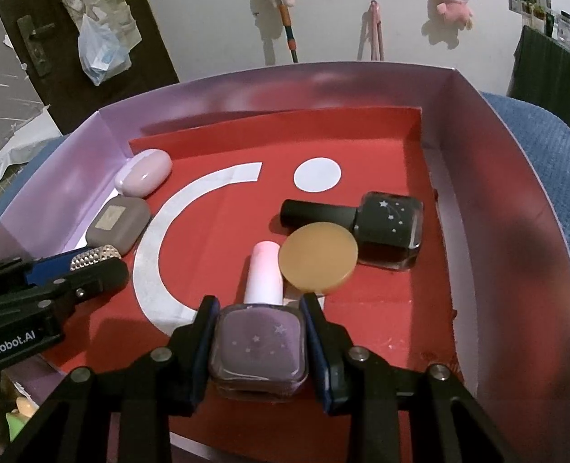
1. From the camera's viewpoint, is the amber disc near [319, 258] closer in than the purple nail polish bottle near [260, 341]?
no
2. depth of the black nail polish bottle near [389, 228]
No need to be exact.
approximately 13 cm
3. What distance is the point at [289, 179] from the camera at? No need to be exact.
approximately 19 cm
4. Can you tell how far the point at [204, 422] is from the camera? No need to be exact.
approximately 10 cm
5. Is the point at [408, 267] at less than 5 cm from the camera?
no
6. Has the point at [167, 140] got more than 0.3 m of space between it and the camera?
no
